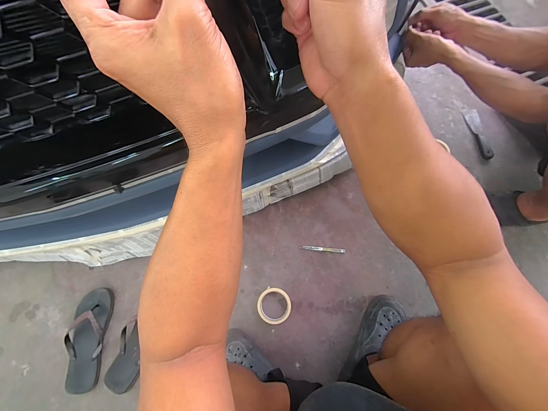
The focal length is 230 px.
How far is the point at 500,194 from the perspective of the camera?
2.287ft

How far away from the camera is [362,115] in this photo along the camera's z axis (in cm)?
18.9

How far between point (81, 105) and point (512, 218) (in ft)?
3.38

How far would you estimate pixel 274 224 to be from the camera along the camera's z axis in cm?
75.3

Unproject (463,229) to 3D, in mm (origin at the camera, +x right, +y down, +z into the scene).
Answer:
(176, 22, 215)

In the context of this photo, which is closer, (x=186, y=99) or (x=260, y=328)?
(x=186, y=99)

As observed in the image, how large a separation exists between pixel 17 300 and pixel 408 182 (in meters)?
1.07

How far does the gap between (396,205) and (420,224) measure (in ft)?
0.10

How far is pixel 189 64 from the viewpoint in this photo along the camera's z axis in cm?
13.5

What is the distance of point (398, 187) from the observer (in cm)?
21.3

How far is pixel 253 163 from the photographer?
551 mm

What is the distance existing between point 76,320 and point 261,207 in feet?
2.02

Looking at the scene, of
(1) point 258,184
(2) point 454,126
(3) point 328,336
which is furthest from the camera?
(2) point 454,126

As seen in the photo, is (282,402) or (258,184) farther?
(258,184)

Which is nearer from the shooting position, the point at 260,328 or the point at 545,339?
the point at 545,339

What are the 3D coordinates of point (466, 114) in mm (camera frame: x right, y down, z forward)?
(704, -332, 848)

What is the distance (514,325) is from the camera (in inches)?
7.15

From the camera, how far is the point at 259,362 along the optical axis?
0.60 metres

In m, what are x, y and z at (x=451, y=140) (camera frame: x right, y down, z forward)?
(0.621, -0.228, 0.814)

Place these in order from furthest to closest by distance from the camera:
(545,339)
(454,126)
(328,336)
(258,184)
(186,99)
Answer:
(454,126)
(328,336)
(258,184)
(545,339)
(186,99)

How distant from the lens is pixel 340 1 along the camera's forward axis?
144 millimetres

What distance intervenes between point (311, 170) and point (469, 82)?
430 mm

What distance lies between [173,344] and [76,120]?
1.016 feet
